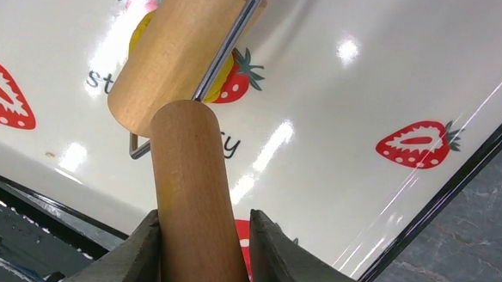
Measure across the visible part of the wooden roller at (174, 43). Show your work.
Real size ≈ 3.4 cm
Opposite edges: (147, 28), (209, 63)
Size in pixels = √((209 − 147)² + (63 − 28)²) = 71 px
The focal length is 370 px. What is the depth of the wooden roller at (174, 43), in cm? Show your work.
Distance = focal length × real size ÷ size in pixels = 370 × 3.4 ÷ 71 = 17.7 cm
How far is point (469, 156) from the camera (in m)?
0.215
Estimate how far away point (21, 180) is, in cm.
28.8
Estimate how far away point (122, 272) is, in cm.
8.5
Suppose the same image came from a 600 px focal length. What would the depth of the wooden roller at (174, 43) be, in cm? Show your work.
Distance = focal length × real size ÷ size in pixels = 600 × 3.4 ÷ 71 = 28.7 cm
